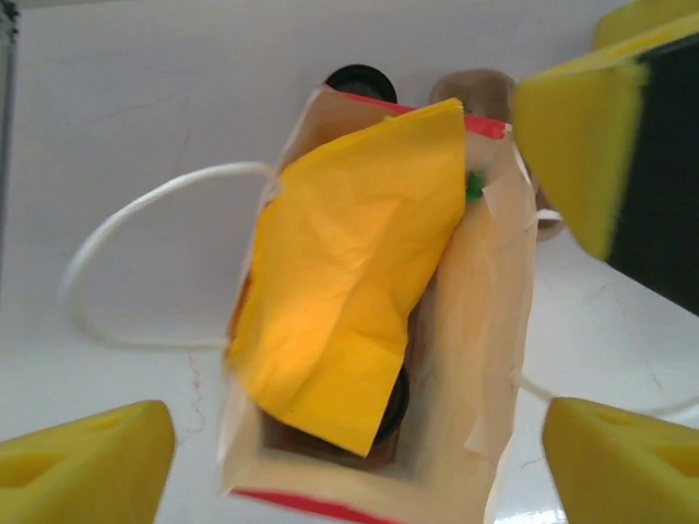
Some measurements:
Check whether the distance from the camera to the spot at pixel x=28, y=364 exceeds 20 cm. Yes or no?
Yes

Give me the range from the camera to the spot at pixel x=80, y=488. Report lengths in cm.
6.5 cm

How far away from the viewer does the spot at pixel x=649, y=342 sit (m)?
0.456 m

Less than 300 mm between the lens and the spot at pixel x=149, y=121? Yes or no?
No

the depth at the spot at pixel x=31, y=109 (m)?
0.518 m

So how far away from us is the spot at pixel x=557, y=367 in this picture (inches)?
17.6 in

